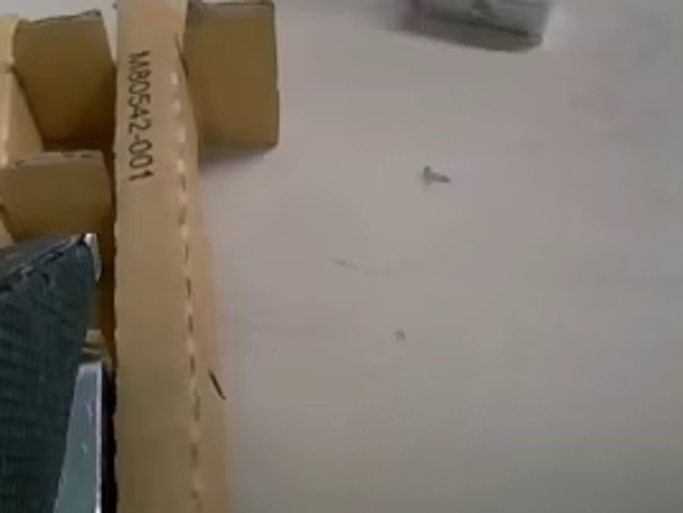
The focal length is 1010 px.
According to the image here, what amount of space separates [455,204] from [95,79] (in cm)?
10.2

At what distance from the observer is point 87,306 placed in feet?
0.34

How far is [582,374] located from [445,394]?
0.03m

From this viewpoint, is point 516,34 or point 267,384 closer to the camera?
point 267,384

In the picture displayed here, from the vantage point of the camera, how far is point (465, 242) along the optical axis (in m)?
0.27

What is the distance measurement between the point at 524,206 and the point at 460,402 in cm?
6.2

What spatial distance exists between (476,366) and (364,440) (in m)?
0.03

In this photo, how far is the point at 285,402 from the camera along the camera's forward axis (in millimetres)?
239

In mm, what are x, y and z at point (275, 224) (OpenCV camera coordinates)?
(-17, -9, 269)

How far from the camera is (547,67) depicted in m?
0.30

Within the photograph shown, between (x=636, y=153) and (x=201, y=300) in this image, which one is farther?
(x=636, y=153)

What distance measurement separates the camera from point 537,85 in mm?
300

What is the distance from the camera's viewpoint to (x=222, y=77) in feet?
0.88

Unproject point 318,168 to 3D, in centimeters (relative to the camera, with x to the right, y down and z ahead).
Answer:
(-0.6, -2.5, 28.0)

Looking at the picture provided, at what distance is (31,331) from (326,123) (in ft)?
0.69

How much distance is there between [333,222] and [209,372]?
0.221ft

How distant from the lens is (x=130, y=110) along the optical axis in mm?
243

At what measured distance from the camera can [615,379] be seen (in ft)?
0.79

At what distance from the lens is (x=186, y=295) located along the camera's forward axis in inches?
8.31

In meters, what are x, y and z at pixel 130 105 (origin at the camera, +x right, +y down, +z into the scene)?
(-0.051, -0.037, 0.244)
